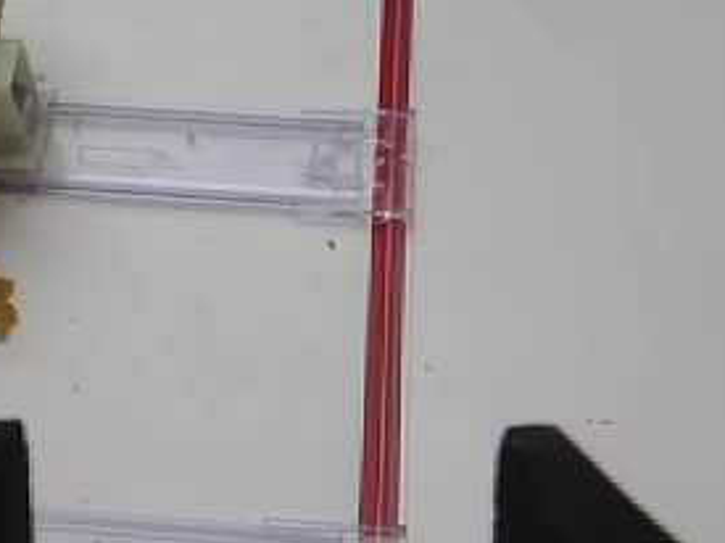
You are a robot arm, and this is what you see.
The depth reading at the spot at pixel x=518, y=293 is 0.337 m.
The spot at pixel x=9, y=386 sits 0.312 m from the camera.
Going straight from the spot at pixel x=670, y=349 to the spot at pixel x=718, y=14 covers 0.117 m.
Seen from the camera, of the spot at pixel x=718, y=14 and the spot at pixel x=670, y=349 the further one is the spot at pixel x=718, y=14.
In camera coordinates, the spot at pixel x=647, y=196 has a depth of 0.356 m.
